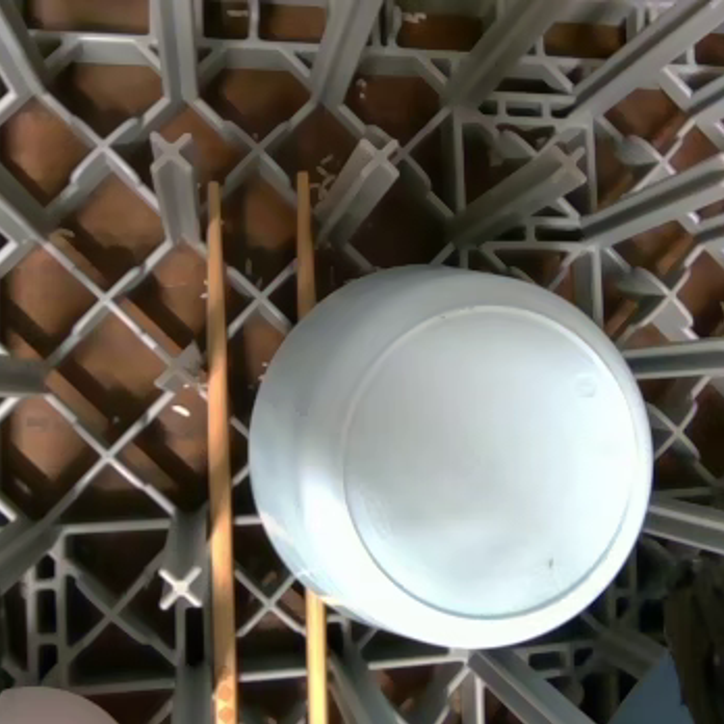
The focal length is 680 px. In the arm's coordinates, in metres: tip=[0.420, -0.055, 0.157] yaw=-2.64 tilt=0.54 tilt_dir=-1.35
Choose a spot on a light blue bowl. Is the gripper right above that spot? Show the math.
Light blue bowl: pixel (452, 452)
Going straight down, the gripper lands at: (261, 520)
Error right in the picture ≈ 0.045 m
Error up in the picture ≈ 0.021 m
Picture right, in the arm's axes = (cos(yaw), sin(yaw)) = (cos(-2.64), sin(-2.64)) = (-0.877, -0.481)
Picture up, in the arm's axes = (-sin(yaw), cos(yaw)) = (0.481, -0.877)
Move = error right · picture right + error up · picture up = 0.045 · (-0.877, -0.481) + 0.021 · (0.481, -0.877) = (-0.029, -0.040) m
Goal = tip + move = (0.420, -0.055) + (-0.029, -0.040) = (0.391, -0.095) m
Distance to move = √((-0.029)² + (-0.040)²) = 0.049 m
Lined up (within 0.02 m)? 0.049 ≥ 0.02, so no
